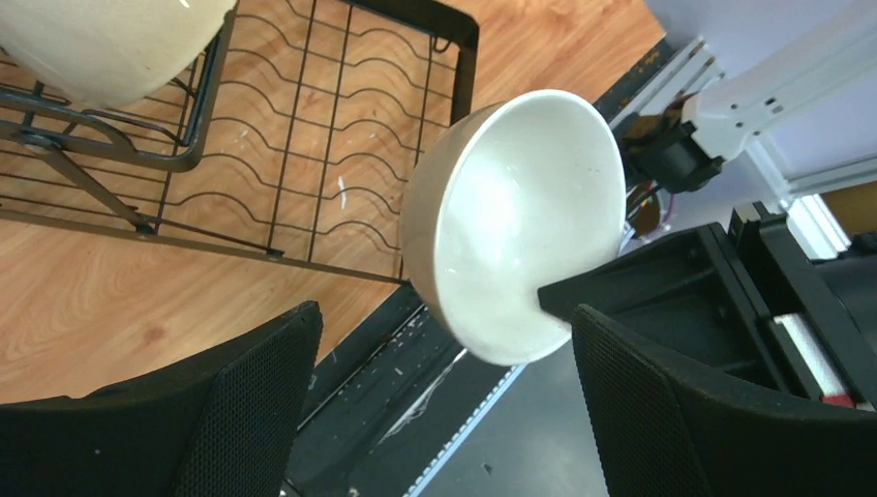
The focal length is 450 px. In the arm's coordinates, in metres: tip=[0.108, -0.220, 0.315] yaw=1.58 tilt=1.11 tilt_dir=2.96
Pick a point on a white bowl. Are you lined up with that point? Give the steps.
White bowl: pixel (513, 209)
Going straight down, the gripper lands at: (432, 310)
Offset right in the picture: about 0.059 m
Offset up in the picture: about 0.057 m
Picture right, in the arm's axes = (cos(yaw), sin(yaw)) = (cos(1.58), sin(1.58)) = (-0.009, 1.000)
Picture up, in the arm's axes = (-sin(yaw), cos(yaw)) = (-1.000, -0.009)
Move = offset right * picture right + offset up * picture up = 0.059 * (-0.009, 1.000) + 0.057 * (-1.000, -0.009) = (-0.058, 0.058) m
Goal = tip + move = (0.108, -0.220) + (-0.058, 0.058) = (0.050, -0.162) m
Length of the move = sqrt((-0.058)^2 + 0.058^2) = 0.082 m
Lined up (within 0.02 m)? 0.082 >= 0.02, so no
